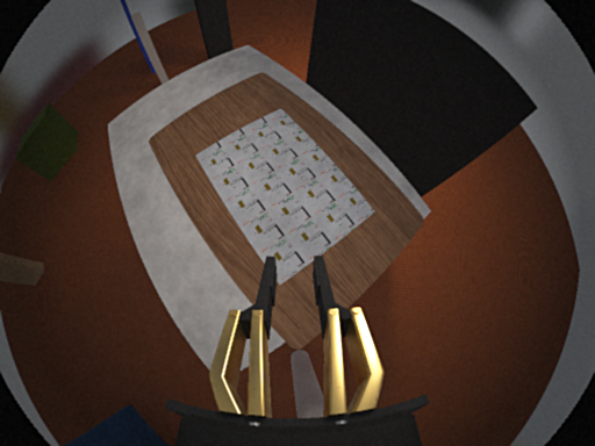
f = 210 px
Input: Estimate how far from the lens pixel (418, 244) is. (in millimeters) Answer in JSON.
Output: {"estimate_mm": 1071}
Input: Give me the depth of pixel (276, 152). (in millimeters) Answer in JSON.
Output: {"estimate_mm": 376}
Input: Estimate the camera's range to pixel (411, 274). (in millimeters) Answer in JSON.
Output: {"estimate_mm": 1021}
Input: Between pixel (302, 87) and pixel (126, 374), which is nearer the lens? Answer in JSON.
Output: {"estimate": "pixel (302, 87)"}
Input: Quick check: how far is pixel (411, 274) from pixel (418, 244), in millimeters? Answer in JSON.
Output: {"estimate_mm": 186}
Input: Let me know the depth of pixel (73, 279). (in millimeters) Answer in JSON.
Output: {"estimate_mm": 831}
